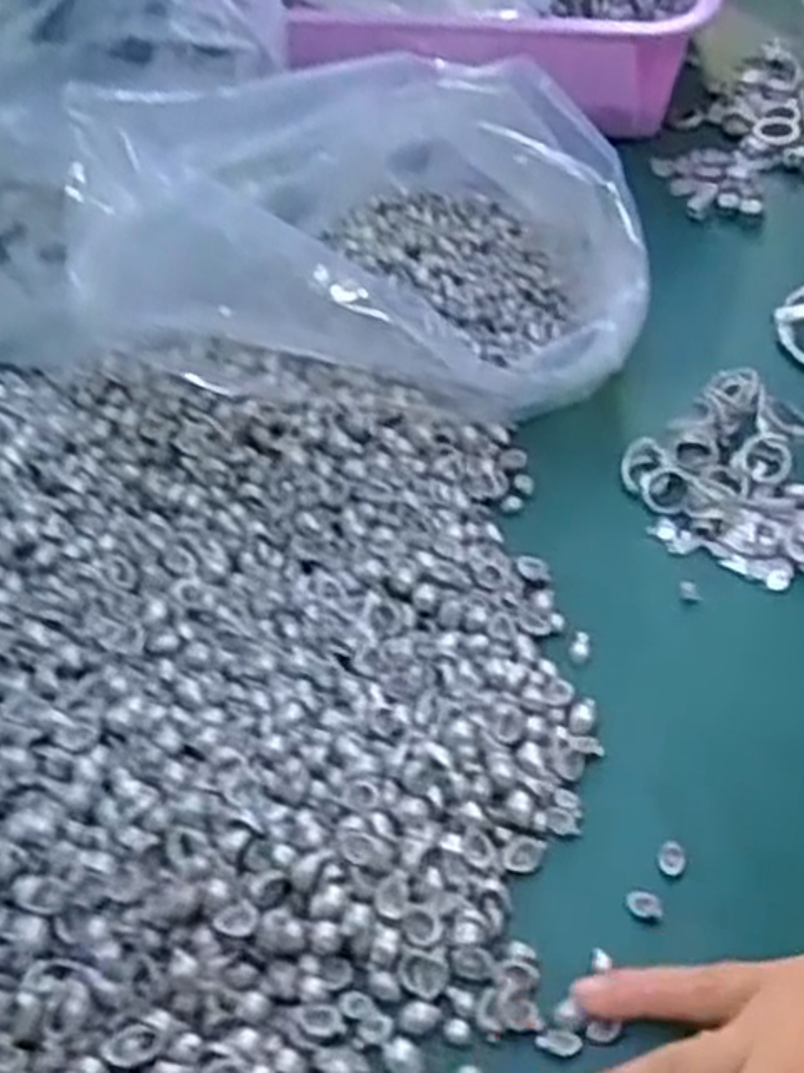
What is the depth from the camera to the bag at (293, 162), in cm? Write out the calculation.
Edge pixels: (65, 261), (649, 257)
Real span across the view ≈ 25.8 cm
Span in the image = √((649 - 65)² + (261 - 257)²) = 584 px
Focal length ≈ 1170 px
Distance = focal length × real span / span in the image = 1170 × 25.8 / 584 = 51.7 cm
